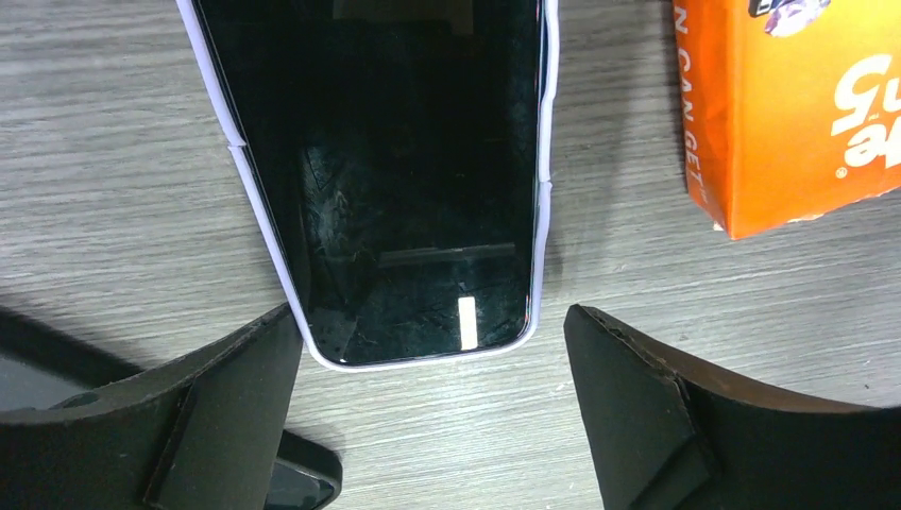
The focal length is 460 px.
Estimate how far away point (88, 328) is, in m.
0.14
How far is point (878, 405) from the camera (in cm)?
23.4
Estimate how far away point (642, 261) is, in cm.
15.7
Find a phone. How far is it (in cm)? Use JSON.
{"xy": [383, 98], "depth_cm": 10.9}
